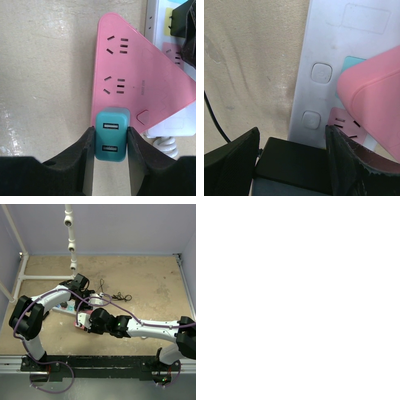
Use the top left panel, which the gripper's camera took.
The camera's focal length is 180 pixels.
(1) Going by depth from the camera, is the pink triangular power strip seen at (x=134, y=81) the nearer one relative to the teal USB charger plug seen at (x=110, y=139)?
Solution: no
(2) the depth at the white power strip seen at (x=179, y=123)? Use inches. Round it. Just the number.
Solution: 9
(3) what is distance of point (x=154, y=149) to the camera
Use inches. Round it. Just the number.
Solution: 4
(4) how far away is point (x=66, y=160) from the camera in this shot
Use inches. Round it. Just the number.
Solution: 3
(5) I need to know: is point (x=183, y=153) nearer the camera than point (x=164, y=104) is?
Solution: no
(6) Would you say point (x=56, y=84) lies more than 20 inches from where the camera is?
Solution: no
